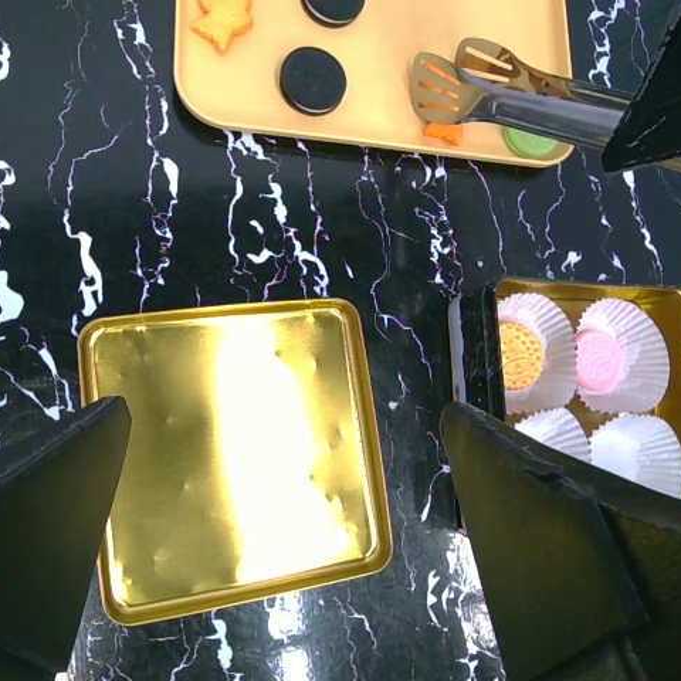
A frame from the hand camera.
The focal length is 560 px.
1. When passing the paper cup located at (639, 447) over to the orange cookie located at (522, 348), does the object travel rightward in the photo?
No
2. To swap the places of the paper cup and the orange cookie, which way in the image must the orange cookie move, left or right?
Right
